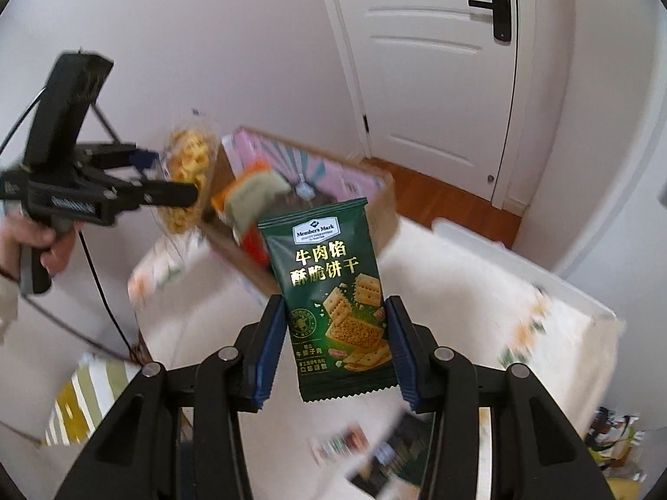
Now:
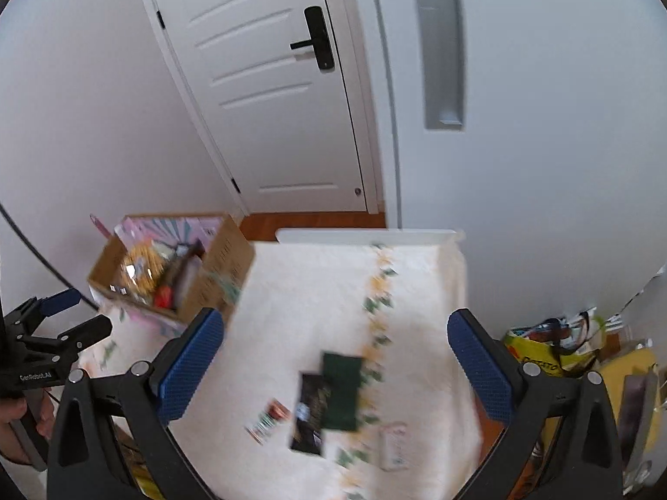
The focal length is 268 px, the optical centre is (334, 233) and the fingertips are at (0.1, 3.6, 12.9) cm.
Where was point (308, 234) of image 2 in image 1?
[470, 239]
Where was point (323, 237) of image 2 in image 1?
[487, 250]
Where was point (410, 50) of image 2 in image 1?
out of view
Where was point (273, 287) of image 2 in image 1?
[407, 284]
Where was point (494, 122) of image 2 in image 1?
out of view
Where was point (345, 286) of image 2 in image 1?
[490, 322]
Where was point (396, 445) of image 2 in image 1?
out of view
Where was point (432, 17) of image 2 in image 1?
out of view
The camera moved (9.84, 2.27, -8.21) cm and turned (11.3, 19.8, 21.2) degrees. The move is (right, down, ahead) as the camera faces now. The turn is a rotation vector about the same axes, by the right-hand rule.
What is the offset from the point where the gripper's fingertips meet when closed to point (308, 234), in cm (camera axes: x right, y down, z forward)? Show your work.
Match in image 1: (470, 239)
Lens distortion: too large to triangulate
Depth ≈ 38.4 cm
Right of the camera = (x - centre x) * depth / focal length = (308 - 334) * 38.4 / 268 = -3.7 cm
Down from the camera = (y - centre y) * depth / focal length = (234 - 233) * 38.4 / 268 = 0.1 cm
Offset = (right, down, depth) - fingertips = (-3.7, 0.1, 38.4) - (0.1, 3.6, 12.9) = (-3.8, -3.5, 25.5) cm
If I closed now, would that point be between the fingertips? no
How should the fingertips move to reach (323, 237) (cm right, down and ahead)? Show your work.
Match in image 1: (487, 250)
Lens distortion: too large to triangulate
Depth ≈ 38.0 cm
Right of the camera = (x - centre x) * depth / focal length = (323 - 334) * 38.0 / 268 = -1.6 cm
Down from the camera = (y - centre y) * depth / focal length = (237 - 233) * 38.0 / 268 = 0.6 cm
Offset = (right, down, depth) - fingertips = (-1.6, 0.6, 38.0) - (0.1, 3.6, 12.9) = (-1.7, -3.0, 25.1) cm
If I closed now, would that point be between the fingertips? no
